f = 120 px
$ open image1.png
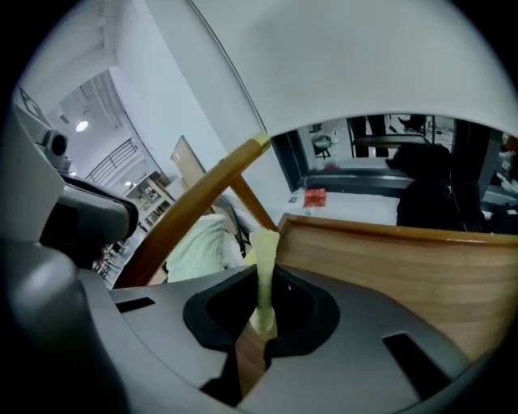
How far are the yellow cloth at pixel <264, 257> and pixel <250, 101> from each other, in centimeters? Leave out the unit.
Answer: 57.7
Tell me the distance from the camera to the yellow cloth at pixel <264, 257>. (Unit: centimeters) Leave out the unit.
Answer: 10.0
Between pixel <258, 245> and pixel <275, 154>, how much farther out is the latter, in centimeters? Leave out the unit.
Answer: 47.7
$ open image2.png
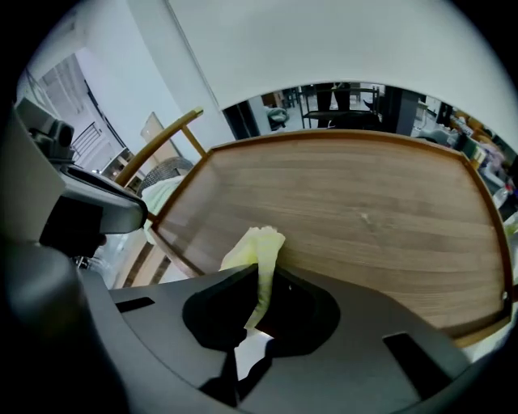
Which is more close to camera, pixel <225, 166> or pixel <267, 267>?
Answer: pixel <267, 267>
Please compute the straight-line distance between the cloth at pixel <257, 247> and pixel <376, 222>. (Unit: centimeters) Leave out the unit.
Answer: 12.3
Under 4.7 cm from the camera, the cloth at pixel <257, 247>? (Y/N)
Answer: N
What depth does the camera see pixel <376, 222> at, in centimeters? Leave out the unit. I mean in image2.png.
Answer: 9.8
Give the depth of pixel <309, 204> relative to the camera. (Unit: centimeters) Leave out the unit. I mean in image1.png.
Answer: 59.6
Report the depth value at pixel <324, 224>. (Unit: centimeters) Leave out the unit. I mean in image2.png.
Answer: 12.0
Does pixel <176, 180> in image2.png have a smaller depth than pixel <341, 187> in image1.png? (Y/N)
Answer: N
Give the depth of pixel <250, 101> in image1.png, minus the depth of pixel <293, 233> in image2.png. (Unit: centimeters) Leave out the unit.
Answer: 29.0
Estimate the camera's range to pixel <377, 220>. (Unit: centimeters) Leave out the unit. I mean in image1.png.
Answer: 36.4
